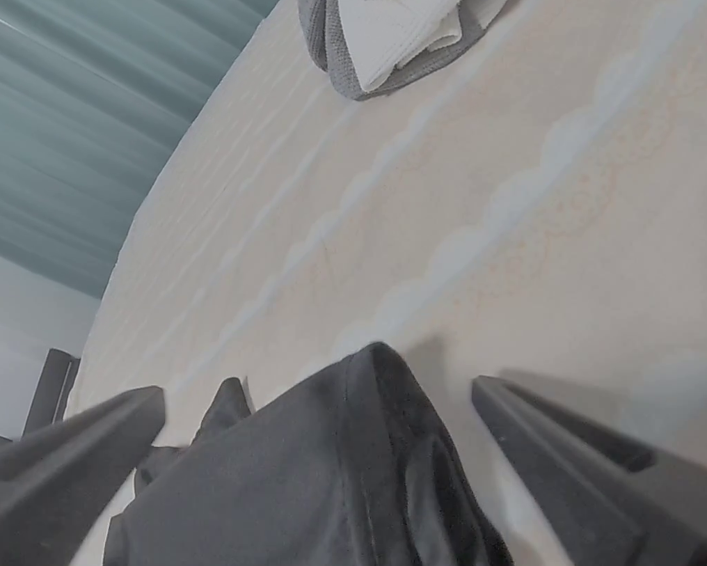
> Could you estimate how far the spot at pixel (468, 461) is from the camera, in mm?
I'd say 102 millimetres.
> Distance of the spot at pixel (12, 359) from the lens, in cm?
174.9 centimetres.
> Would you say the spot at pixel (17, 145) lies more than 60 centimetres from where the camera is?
Yes
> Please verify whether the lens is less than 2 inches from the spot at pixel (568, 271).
No
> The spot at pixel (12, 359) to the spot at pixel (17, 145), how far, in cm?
My estimate is 142.4 centimetres.
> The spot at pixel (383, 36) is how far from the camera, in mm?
161 millimetres, roughly.
